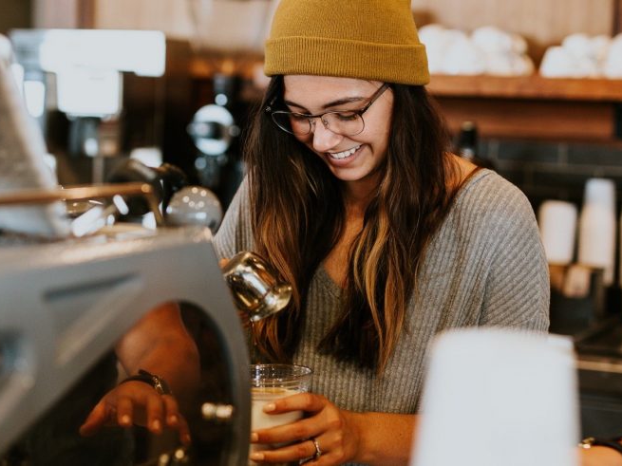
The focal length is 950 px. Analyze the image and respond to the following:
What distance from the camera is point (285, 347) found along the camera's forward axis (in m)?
1.56

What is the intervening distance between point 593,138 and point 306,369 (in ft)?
6.93

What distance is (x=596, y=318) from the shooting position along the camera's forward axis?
2.77 m

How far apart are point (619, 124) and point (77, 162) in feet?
5.74

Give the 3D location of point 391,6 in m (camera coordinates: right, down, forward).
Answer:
(0.12, -0.34, 1.41)

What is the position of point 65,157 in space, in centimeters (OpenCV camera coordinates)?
(-81, -25, 316)

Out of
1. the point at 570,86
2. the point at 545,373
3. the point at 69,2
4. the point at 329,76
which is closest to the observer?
the point at 545,373

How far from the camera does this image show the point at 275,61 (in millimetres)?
1411

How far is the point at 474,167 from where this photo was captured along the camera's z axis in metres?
1.54

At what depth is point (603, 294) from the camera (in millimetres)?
2889

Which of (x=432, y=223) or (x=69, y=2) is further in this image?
(x=69, y=2)

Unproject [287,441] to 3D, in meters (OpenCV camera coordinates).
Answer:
(-0.03, 0.23, 1.03)

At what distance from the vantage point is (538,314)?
1.41 m

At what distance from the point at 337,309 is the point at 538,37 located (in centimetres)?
175

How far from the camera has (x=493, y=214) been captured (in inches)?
56.8

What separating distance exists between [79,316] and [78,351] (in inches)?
0.9

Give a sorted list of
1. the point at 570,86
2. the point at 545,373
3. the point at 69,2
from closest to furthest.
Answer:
the point at 545,373 → the point at 570,86 → the point at 69,2

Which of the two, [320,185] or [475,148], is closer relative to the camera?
[320,185]

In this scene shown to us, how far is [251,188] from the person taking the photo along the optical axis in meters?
1.61

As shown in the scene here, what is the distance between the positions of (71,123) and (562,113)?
1.59m

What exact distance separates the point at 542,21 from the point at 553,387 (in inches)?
102

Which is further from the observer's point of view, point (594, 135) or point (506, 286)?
point (594, 135)

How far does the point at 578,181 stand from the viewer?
3.14 meters
